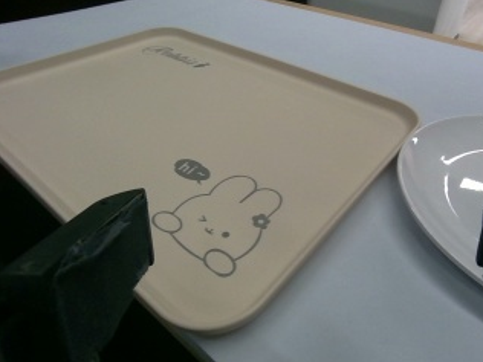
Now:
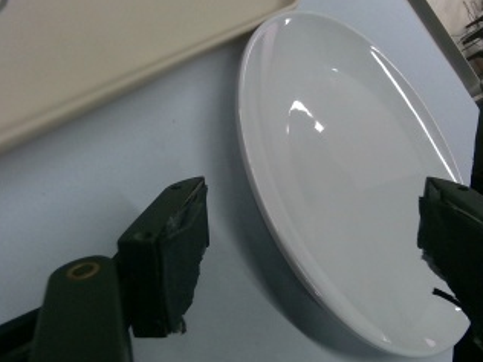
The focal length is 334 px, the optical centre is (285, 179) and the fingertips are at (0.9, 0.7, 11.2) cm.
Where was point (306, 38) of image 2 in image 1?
[436, 141]
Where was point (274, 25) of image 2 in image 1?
[408, 146]
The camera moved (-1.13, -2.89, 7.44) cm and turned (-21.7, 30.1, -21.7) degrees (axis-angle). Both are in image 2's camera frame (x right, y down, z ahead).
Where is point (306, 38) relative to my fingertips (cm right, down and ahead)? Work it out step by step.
In image 1: (436, 141)
Lens distortion: small
With the camera's turn undone = (436, 141) rotated by (21.7, -30.1, 21.7) degrees = (286, 40)
Parallax in x = 286 - 306 = -20 px
Pixels from centre = 286 - 285 = 1 px
Depth = (focal length × move right - pixels from centre × move ahead) / parallax = (334 × (-1.13) - 1 × 7.44) / (-20) = (-377.42 - 7.44) / (-20) = -384.86 / (-20) = 19.2 cm
Right of the camera = (x - centre x) × depth / focal length = (306 - 285) × 19.2 / 334 = 1.2 cm
Down from the camera = (y - centre y) × depth / focal length = (38 - 179) × 19.2 / 334 = -8.1 cm
Offset = (right, down, depth) - fingertips = (1.2, -8.1, 19.2) - (0.9, 0.7, 11.2) = (0.3, -8.8, 8.0) cm
Would closing now pinch that exact spot? no
